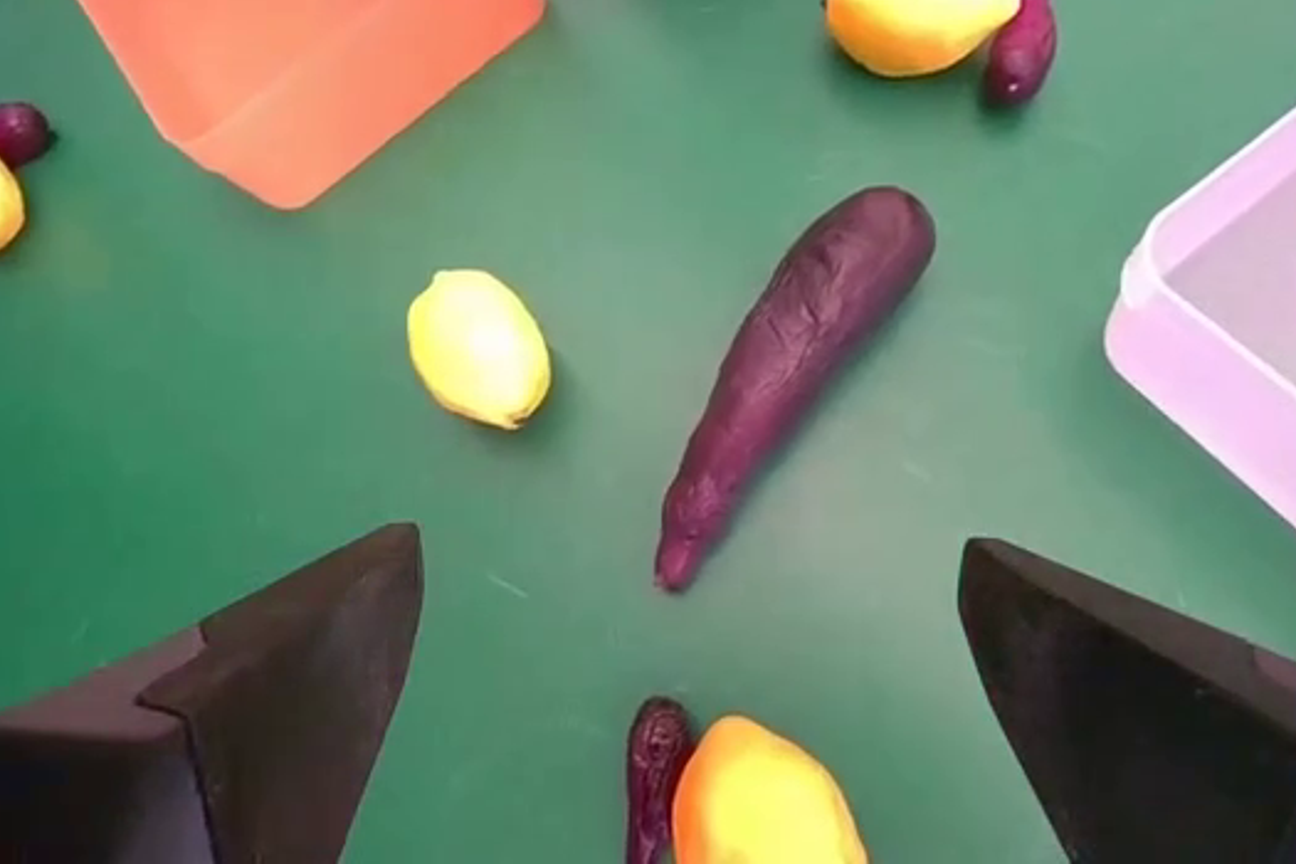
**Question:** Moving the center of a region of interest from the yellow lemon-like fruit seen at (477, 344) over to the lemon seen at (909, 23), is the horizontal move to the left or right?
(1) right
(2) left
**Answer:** 1

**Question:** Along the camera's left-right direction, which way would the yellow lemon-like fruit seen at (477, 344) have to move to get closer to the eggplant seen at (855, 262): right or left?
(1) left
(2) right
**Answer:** 2

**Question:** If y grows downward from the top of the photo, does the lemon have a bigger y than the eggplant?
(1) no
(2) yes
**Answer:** 1

